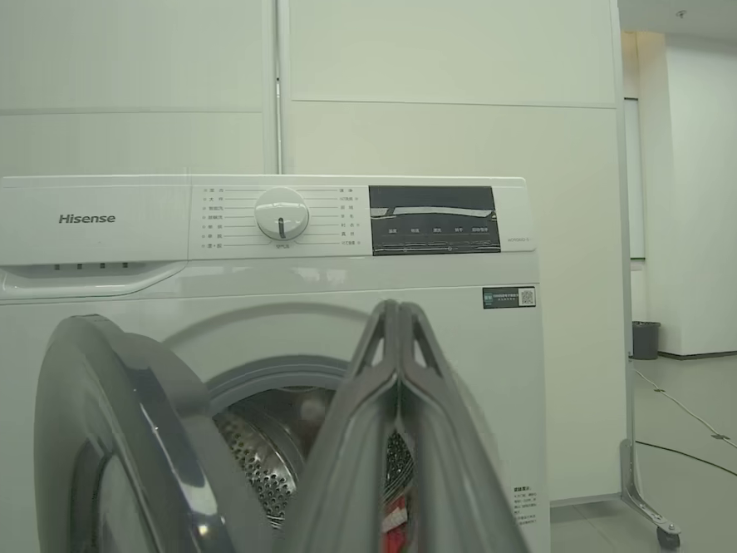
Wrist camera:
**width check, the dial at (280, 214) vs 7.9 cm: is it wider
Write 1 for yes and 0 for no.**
0

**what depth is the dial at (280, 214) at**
389 mm or so.

